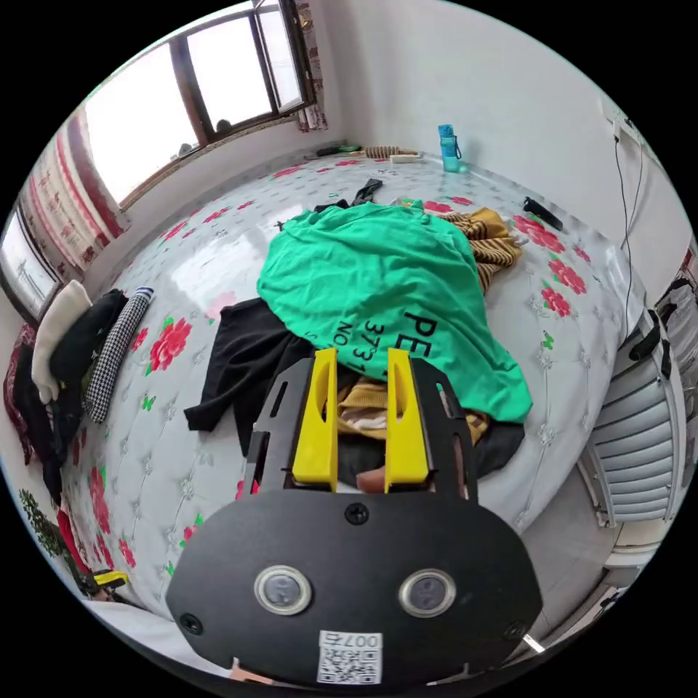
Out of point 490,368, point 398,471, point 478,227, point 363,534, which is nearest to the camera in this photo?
point 363,534

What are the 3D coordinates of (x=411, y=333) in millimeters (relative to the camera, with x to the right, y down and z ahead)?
(60, -24, 195)

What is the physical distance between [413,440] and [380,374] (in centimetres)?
11.7

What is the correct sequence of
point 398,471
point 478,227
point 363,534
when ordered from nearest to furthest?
1. point 363,534
2. point 398,471
3. point 478,227

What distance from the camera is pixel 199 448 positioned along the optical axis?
23.5 cm

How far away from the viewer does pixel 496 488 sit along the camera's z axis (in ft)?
0.518

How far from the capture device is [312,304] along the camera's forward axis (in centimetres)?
24.3

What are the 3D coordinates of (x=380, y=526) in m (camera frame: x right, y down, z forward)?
(0.008, 0.043, 0.042)

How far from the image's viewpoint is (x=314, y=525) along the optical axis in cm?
4.2

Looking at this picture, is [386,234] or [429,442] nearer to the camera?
[429,442]

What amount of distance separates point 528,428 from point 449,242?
23.8 cm

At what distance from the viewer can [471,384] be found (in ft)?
0.613

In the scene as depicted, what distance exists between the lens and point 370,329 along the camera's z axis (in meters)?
0.203

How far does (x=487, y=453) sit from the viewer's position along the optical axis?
6.37 inches

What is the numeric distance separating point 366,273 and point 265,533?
229 millimetres

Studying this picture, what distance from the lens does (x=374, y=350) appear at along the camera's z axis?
19.6 centimetres

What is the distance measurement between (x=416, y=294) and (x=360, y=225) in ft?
0.443

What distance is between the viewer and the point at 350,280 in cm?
22.5

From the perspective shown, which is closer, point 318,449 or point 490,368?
point 318,449

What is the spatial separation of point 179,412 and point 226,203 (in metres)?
1.032

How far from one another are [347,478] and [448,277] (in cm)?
23.6

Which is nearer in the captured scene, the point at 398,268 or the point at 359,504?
the point at 359,504

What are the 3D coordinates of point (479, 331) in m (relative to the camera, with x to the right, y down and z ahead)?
(0.139, -0.028, 0.195)
